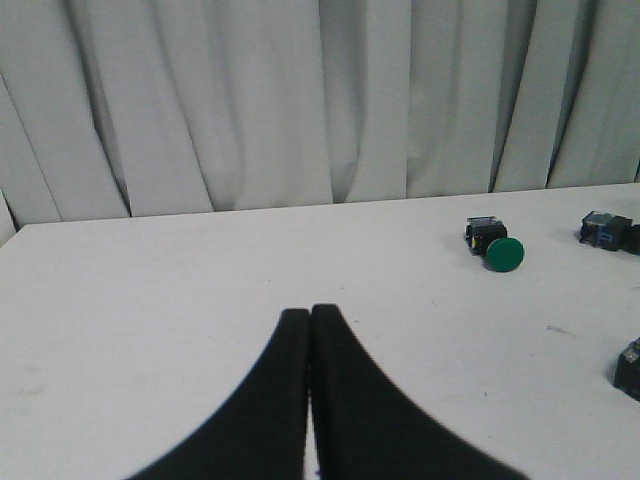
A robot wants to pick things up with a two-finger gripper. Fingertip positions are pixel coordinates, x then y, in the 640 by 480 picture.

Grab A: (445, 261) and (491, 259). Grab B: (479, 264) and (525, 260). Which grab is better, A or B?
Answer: B

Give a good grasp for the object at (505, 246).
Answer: [[467, 264], [539, 263]]

